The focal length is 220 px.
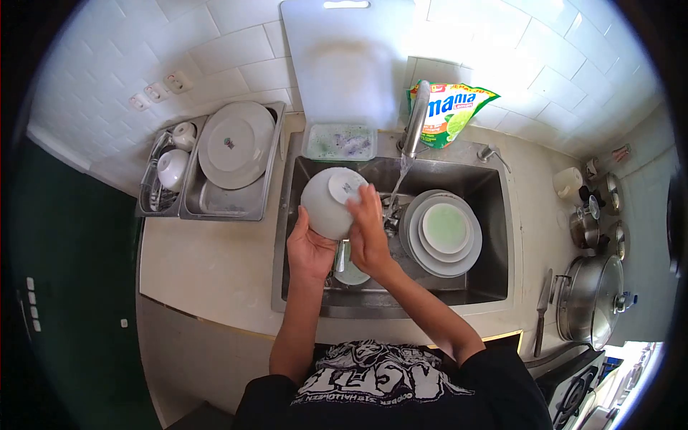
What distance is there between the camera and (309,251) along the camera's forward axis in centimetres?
34.0

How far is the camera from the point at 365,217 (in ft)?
1.03

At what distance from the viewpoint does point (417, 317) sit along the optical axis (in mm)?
349

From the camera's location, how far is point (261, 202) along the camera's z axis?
0.44 meters

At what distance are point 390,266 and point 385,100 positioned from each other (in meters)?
0.36

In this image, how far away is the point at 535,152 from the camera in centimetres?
51.5

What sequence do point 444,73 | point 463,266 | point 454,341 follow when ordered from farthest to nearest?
point 463,266 → point 444,73 → point 454,341

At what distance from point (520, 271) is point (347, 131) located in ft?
1.91

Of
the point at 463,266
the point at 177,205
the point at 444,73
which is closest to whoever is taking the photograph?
the point at 444,73

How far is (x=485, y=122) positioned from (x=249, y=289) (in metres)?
0.78

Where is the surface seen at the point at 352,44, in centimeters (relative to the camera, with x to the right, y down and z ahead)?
(0.9, -33.1, 31.6)

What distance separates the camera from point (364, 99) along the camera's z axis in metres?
0.45

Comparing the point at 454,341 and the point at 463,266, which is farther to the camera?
the point at 463,266

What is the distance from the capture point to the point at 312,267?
1.078ft

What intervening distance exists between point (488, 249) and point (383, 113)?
47.9 cm

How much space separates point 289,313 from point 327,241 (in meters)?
0.14

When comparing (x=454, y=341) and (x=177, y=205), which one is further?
(x=177, y=205)

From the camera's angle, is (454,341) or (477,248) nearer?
(454,341)

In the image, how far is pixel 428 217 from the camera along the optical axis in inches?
22.23

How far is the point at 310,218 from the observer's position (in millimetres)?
341

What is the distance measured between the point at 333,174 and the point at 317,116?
0.26 meters

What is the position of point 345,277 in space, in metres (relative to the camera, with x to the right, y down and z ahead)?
(-0.007, 0.164, 0.627)

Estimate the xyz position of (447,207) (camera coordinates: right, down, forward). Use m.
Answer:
(0.276, -0.036, 0.567)
